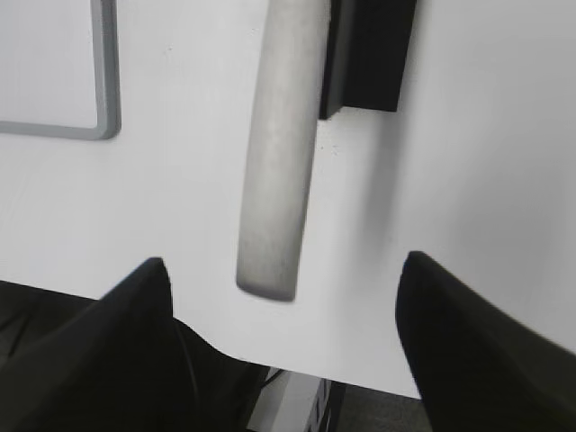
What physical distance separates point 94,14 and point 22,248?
0.578 ft

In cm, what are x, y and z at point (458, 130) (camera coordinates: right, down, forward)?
(9.5, -3.9, 25.1)

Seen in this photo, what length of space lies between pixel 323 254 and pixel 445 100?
4.68 inches

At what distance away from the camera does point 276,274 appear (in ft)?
0.423

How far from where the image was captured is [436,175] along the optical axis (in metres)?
0.261

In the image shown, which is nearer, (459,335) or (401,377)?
(459,335)

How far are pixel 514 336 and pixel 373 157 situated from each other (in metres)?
0.190

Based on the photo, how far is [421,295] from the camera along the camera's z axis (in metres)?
0.104

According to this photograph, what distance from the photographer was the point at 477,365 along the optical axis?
0.078 metres

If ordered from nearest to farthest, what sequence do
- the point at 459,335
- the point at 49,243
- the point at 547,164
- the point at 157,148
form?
the point at 459,335
the point at 547,164
the point at 157,148
the point at 49,243

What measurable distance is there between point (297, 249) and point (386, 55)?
0.150 metres

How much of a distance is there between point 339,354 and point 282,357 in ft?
0.136

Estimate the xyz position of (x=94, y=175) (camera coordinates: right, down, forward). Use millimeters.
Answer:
(-130, -16, 295)

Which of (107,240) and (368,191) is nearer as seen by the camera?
(368,191)

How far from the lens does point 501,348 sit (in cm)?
7.6

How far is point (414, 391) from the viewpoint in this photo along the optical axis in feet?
1.014

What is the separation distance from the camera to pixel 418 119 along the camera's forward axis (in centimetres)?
25.2

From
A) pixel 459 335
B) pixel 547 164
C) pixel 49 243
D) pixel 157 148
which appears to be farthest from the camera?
pixel 49 243

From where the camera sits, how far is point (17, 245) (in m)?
0.322

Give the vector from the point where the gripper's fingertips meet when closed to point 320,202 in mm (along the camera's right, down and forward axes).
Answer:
(21, -24, 156)

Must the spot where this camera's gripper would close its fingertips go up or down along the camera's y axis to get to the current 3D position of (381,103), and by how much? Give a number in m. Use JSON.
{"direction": "up", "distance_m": 0.079}

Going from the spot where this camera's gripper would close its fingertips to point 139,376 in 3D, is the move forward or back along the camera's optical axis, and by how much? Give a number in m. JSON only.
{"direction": "back", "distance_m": 0.023}

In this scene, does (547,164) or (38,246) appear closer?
(547,164)

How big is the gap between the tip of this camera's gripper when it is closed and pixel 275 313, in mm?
194

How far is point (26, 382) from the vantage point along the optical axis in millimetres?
66

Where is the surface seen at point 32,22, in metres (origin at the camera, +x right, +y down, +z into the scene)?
(-0.151, -0.104, 0.262)
